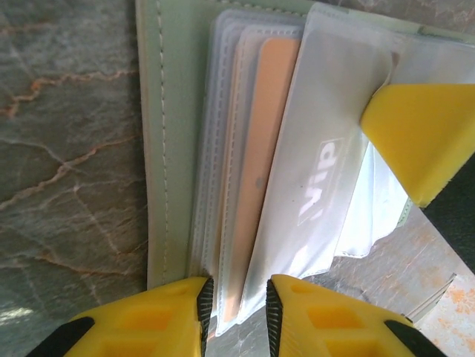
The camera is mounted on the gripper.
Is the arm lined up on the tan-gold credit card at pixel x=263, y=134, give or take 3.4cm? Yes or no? No.
